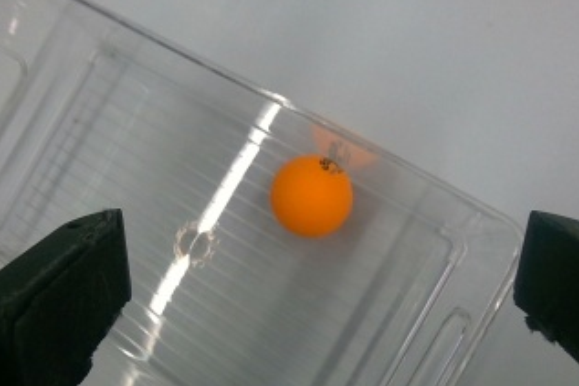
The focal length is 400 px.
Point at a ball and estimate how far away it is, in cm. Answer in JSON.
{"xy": [311, 196], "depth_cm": 18.2}
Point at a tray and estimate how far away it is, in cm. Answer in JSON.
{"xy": [84, 116], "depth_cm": 25.7}
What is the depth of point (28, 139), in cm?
26.5
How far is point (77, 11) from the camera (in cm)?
27.1
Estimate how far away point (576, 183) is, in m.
0.20
